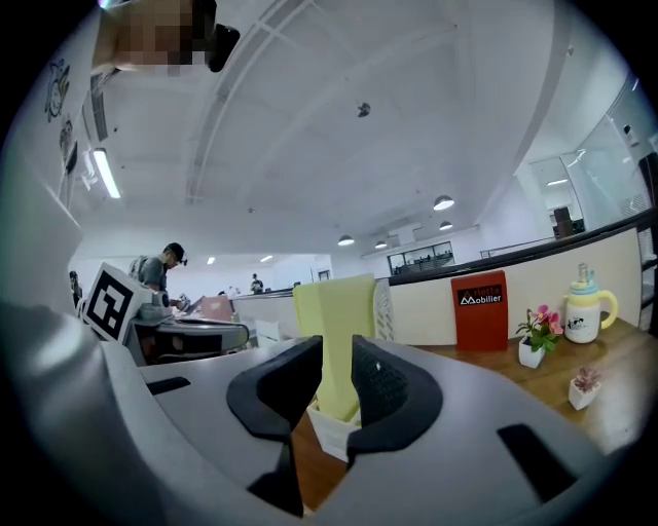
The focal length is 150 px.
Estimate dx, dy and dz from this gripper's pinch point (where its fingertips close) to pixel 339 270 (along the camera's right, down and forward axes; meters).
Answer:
(0.203, 0.309, 6.324)

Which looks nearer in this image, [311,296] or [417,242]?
[311,296]

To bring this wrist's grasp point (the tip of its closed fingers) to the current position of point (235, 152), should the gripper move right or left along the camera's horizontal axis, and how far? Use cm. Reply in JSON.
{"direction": "left", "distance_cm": 177.9}

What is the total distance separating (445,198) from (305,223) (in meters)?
3.85

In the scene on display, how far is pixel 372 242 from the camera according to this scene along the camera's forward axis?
22.411 ft

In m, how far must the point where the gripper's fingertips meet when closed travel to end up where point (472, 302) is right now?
0.52

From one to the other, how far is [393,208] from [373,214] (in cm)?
68.1

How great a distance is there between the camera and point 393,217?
529.5cm

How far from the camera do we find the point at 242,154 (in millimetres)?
2253

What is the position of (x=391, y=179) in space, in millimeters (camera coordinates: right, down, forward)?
(1420, -2104, 3535)

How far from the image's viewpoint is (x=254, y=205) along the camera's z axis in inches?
142.00

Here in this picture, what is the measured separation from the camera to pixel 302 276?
6.12 meters

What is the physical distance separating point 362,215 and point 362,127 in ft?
9.79

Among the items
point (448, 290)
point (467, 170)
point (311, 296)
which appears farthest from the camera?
point (467, 170)

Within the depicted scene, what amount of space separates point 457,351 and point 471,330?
9.2cm

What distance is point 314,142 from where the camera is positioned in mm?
2403

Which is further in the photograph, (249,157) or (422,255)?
(422,255)

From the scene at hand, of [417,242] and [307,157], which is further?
[417,242]

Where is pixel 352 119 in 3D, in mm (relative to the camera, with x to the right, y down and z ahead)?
(284, -2393, 2048)

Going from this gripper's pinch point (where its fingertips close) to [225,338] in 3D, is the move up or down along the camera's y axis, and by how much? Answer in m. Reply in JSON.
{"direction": "down", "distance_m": 0.034}

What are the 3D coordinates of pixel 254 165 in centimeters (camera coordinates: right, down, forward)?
(-159.6, -190.7, 257.6)

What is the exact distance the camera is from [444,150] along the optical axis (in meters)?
2.54

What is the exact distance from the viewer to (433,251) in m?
5.34

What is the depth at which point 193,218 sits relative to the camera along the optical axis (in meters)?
2.92

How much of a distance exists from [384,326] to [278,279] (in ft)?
19.86

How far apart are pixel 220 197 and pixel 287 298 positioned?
358.2 centimetres

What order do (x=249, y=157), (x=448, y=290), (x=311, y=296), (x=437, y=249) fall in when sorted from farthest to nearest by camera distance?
(x=437, y=249) → (x=249, y=157) → (x=448, y=290) → (x=311, y=296)
